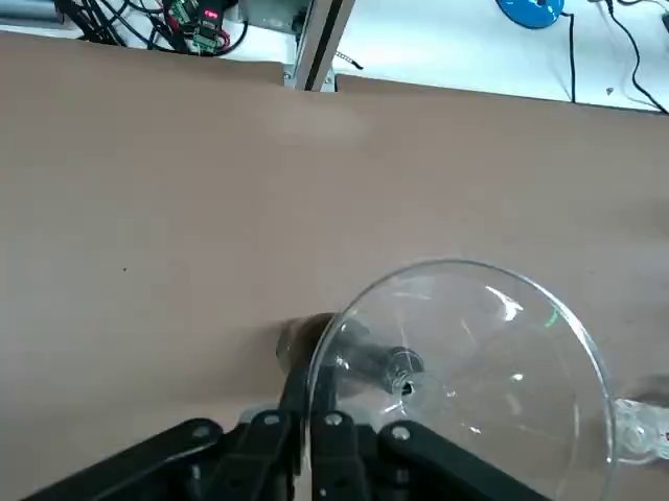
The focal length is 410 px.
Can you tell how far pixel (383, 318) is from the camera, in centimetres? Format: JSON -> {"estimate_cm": 17.1}
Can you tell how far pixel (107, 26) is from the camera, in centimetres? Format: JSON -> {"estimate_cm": 51.9}
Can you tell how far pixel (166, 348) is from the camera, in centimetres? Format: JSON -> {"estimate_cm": 47.7}
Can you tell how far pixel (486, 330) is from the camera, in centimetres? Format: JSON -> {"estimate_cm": 17.6}
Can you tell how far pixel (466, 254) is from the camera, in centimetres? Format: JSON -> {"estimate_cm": 59.4}
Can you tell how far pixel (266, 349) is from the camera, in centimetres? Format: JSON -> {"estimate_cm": 50.4}
